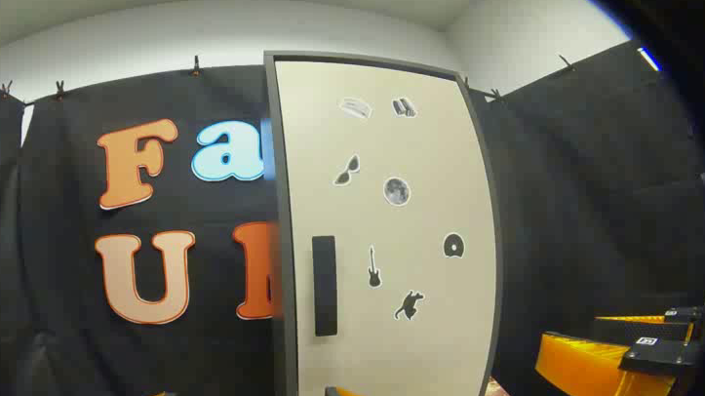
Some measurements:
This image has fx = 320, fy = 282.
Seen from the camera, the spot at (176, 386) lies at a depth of 71.1 centimeters.
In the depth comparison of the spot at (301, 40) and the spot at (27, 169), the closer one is the spot at (27, 169).
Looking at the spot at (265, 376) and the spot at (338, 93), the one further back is the spot at (265, 376).
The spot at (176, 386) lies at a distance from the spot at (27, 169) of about 104.2 centimeters.
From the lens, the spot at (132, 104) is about 92.6 centimeters away.
